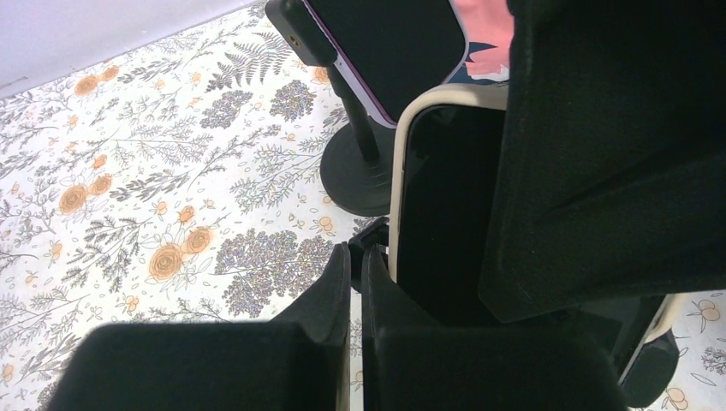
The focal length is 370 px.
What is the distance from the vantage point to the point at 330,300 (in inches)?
3.61

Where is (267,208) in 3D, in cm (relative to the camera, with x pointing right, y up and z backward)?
(-10.2, 0.1, -38.7)

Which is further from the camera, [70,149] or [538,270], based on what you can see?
[70,149]

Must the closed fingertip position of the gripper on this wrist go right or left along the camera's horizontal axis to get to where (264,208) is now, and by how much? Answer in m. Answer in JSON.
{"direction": "left", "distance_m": 0.104}

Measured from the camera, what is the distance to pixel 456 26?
212 millimetres

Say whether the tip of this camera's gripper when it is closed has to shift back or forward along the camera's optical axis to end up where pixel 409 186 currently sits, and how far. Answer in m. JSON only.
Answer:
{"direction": "back", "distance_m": 0.044}

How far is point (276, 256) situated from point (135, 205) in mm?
202

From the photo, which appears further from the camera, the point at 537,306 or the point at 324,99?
the point at 324,99

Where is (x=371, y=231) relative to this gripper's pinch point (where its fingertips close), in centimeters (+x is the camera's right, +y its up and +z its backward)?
(0.5, 1.0, 0.3)

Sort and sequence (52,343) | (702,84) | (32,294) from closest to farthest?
(702,84) < (52,343) < (32,294)

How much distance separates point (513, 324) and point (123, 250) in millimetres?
432

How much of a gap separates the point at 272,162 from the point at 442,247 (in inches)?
13.00

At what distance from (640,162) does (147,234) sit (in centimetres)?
45.2

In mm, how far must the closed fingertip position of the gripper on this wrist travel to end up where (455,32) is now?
148

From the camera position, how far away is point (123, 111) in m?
0.504

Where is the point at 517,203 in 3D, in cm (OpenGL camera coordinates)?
(3.5, 0.1, -8.3)

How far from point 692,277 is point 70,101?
708 millimetres

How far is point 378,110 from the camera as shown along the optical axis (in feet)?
0.667

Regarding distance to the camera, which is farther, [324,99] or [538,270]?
[324,99]

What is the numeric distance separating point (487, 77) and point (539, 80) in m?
0.336

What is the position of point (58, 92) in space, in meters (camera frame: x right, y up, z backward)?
(-0.468, 0.179, -0.556)

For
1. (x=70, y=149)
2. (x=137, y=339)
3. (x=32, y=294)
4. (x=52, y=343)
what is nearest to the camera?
(x=137, y=339)

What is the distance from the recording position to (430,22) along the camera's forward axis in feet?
0.664

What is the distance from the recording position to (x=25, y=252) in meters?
0.438

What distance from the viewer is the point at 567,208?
78 mm

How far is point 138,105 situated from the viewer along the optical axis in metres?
0.501

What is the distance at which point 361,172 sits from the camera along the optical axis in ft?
1.176
